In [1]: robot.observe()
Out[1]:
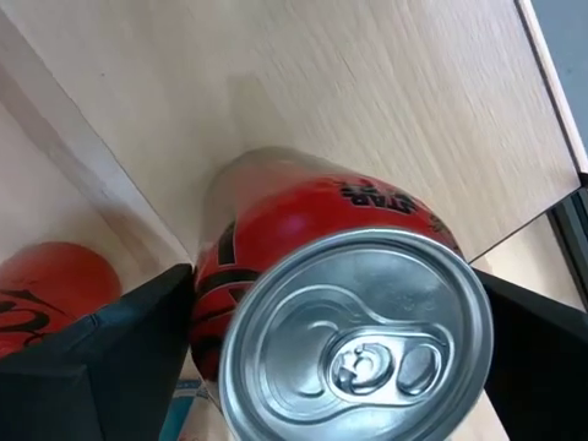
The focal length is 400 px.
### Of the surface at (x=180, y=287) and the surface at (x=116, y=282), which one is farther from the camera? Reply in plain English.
Between the surface at (x=116, y=282) and the surface at (x=180, y=287), the one lying at greater depth is the surface at (x=116, y=282).

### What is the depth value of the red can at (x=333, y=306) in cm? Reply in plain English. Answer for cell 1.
The camera sees the red can at (x=333, y=306) at a depth of 7.6 centimetres.

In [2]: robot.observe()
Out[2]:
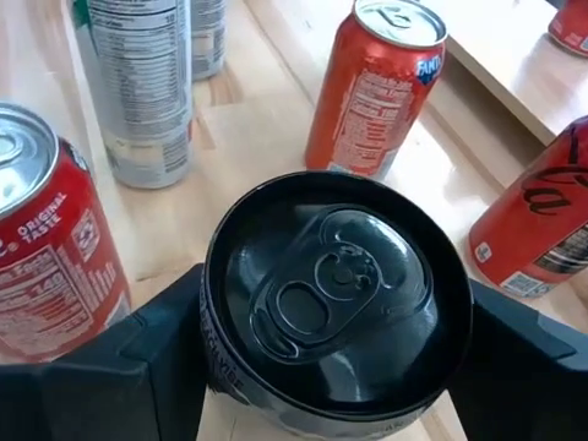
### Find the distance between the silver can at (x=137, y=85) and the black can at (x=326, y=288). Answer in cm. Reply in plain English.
The segment joining the silver can at (x=137, y=85) and the black can at (x=326, y=288) has a length of 17.3 centimetres.

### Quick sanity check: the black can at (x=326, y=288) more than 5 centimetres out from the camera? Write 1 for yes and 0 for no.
1

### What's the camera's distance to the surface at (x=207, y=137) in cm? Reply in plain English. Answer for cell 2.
The picture puts the surface at (x=207, y=137) at a depth of 31.0 centimetres.

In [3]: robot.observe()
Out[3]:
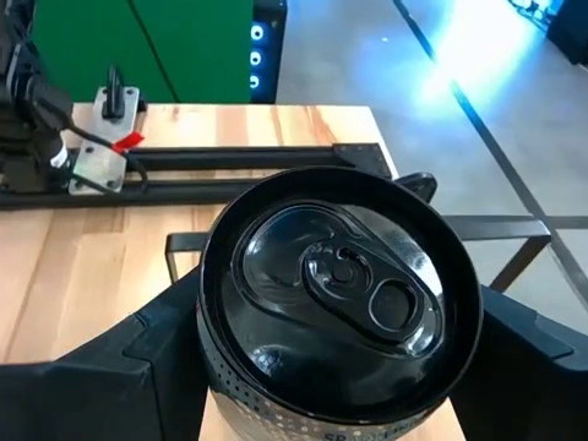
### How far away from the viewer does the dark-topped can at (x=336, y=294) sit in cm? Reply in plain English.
The depth of the dark-topped can at (x=336, y=294) is 7.9 centimetres.

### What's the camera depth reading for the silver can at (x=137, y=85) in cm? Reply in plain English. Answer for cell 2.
The silver can at (x=137, y=85) is at a depth of 20.2 centimetres.

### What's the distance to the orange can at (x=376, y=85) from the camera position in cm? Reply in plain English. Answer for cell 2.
Measured from the camera, the orange can at (x=376, y=85) is 22.0 centimetres away.

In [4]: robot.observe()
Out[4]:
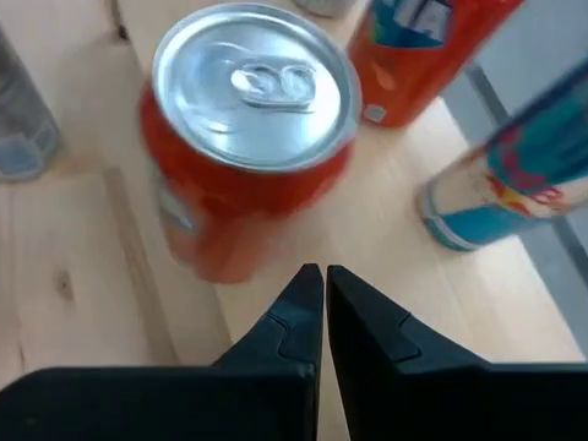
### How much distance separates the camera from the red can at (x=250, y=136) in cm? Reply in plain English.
The camera's distance to the red can at (x=250, y=136) comes out to 9.6 centimetres.

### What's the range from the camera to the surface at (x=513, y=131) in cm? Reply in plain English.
Looking through the camera, the surface at (x=513, y=131) is about 17.6 centimetres away.

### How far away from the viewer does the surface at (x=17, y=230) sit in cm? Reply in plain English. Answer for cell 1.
From the look of it, the surface at (x=17, y=230) is 21.6 centimetres from the camera.

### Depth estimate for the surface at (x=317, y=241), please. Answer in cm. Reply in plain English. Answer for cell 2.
From the lens, the surface at (x=317, y=241) is about 8.3 centimetres away.

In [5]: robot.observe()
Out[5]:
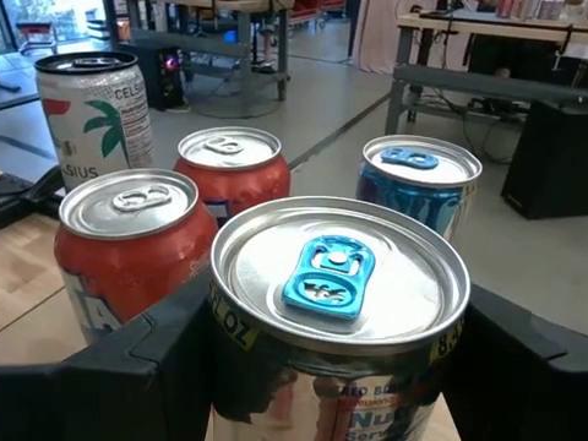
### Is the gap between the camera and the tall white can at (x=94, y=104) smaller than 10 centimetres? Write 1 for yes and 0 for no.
0

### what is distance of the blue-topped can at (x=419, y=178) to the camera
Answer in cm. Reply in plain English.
The distance between the lens and the blue-topped can at (x=419, y=178) is 16.1 centimetres.

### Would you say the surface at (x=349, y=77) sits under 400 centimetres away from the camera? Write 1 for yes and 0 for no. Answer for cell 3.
1

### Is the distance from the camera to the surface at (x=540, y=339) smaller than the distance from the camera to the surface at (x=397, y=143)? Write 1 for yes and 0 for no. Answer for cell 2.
1

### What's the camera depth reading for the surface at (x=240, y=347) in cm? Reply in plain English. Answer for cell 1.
The depth of the surface at (x=240, y=347) is 7.3 centimetres.

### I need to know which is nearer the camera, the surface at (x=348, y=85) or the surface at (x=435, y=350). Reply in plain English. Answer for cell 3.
Out of the surface at (x=348, y=85) and the surface at (x=435, y=350), closest to the camera is the surface at (x=435, y=350).

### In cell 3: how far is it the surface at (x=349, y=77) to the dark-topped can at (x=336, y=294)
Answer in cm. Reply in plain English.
The estimated distance from the dark-topped can at (x=336, y=294) to the surface at (x=349, y=77) is 242.2 centimetres.

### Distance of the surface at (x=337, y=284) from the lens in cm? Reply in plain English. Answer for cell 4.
From the lens, the surface at (x=337, y=284) is about 9.0 centimetres away.

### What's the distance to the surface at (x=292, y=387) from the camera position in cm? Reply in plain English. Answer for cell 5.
The scene depth at the surface at (x=292, y=387) is 6.6 centimetres.

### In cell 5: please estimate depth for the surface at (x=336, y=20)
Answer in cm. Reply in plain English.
The surface at (x=336, y=20) sits 595.2 centimetres from the camera.

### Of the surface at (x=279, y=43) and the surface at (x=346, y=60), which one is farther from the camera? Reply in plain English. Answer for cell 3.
Given the surface at (x=346, y=60) and the surface at (x=279, y=43), the farther one from the lens is the surface at (x=346, y=60).

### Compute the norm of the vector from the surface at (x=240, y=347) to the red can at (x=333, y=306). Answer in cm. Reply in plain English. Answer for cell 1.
The 3D distance between the surface at (x=240, y=347) and the red can at (x=333, y=306) comes to 1.9 centimetres.

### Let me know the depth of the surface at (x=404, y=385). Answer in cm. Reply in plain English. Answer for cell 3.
The surface at (x=404, y=385) is at a depth of 7.4 centimetres.

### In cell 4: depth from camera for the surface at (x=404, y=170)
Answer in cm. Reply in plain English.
The surface at (x=404, y=170) lies at roughly 25.7 centimetres from the camera.

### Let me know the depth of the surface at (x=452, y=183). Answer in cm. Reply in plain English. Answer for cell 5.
In camera coordinates, the surface at (x=452, y=183) has a depth of 15.9 centimetres.

